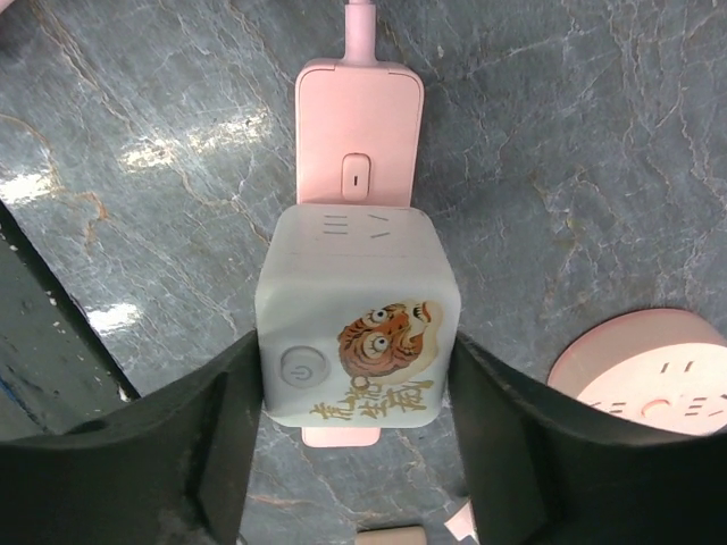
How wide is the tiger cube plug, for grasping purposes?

2.2 inches.

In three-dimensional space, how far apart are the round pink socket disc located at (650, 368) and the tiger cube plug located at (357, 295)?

7.5 inches.

